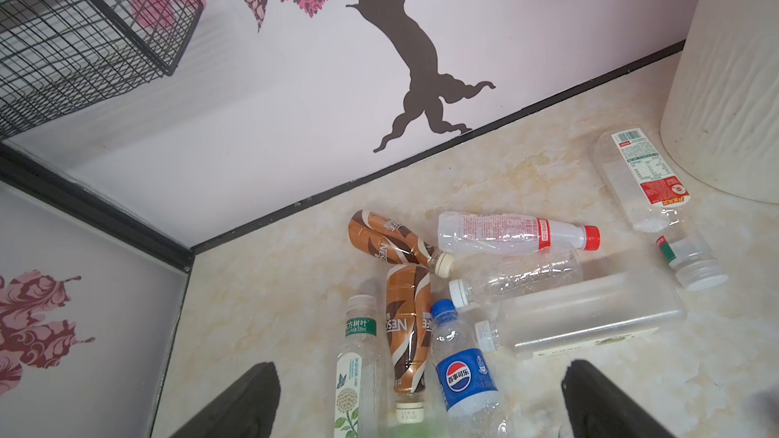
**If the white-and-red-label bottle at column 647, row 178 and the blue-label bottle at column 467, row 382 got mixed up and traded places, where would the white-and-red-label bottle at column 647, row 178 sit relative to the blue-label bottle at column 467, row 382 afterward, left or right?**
left

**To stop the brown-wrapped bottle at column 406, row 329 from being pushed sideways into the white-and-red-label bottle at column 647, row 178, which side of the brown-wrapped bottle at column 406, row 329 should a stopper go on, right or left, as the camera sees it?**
right

